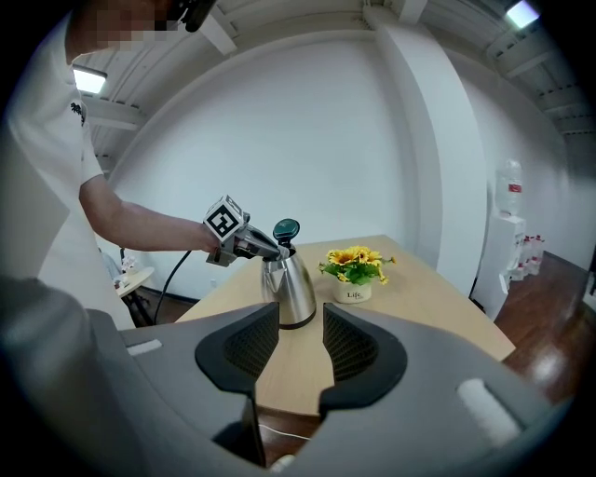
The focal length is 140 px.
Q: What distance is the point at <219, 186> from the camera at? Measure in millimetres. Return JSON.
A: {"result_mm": 1131}
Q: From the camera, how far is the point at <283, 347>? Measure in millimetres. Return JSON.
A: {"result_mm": 293}
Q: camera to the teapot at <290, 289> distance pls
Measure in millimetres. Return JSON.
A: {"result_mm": 334}
